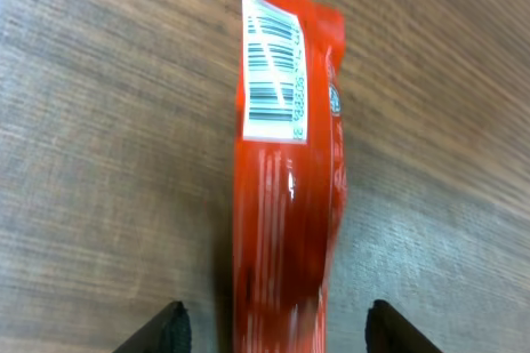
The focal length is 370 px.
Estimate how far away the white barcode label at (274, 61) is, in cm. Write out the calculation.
True size ≈ 3.4 cm
Edges: (274, 5), (275, 139)
Apparent size = √((275 − 274)² + (139 − 5)²) = 134 px
Distance from the camera = focal length × true size / apparent size = 370 × 3.4 / 134 = 9.4 cm
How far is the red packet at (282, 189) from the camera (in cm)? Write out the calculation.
True size ≈ 2.9 cm
Edges: (234, 188), (346, 192)
Apparent size = √((346 − 234)² + (192 − 188)²) = 112 px
Distance from the camera = focal length × true size / apparent size = 370 × 2.9 / 112 = 9.6 cm
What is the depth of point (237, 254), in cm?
9.5
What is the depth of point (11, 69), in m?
0.08
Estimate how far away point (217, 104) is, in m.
0.10
